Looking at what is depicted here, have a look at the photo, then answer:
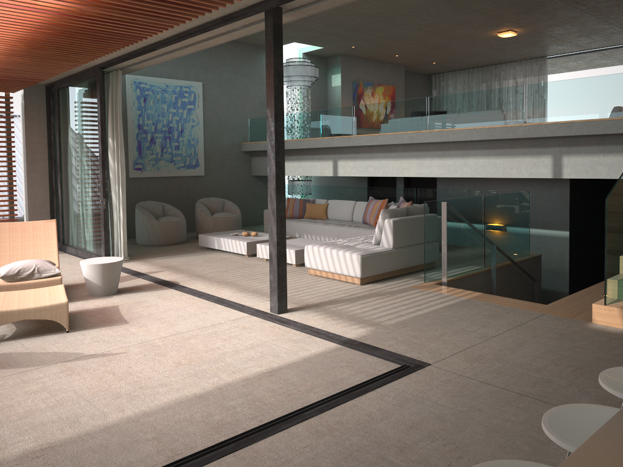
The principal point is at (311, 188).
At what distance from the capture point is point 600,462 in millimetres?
976

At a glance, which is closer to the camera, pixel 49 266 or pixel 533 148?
pixel 49 266

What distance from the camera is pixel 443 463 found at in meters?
2.59

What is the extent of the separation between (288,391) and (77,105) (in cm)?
678

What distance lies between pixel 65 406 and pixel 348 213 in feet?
22.7

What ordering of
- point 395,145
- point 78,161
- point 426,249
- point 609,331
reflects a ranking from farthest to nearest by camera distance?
point 395,145 → point 78,161 → point 426,249 → point 609,331

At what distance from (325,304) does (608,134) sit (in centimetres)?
439

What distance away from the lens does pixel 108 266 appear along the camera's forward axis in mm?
6052

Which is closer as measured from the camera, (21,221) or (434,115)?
(434,115)

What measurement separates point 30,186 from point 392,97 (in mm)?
9736

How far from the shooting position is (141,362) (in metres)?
4.04

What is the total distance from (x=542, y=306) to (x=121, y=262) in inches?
181

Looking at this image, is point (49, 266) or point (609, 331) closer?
point (609, 331)

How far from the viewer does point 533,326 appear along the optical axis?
4.71 meters

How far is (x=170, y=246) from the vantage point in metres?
9.70

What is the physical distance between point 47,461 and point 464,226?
5548 millimetres

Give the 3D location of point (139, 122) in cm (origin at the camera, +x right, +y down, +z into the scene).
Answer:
(-348, -133, 1086)

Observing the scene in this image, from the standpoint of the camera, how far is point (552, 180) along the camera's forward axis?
9.21m

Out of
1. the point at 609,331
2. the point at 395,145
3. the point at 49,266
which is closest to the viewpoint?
the point at 609,331

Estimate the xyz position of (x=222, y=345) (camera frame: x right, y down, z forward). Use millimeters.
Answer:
(-722, 1283, 4384)

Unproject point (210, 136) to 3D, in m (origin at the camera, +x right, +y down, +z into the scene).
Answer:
(-2.27, -1.16, 12.02)

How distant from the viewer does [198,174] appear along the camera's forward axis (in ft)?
38.7

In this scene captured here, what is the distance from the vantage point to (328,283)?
21.5 ft
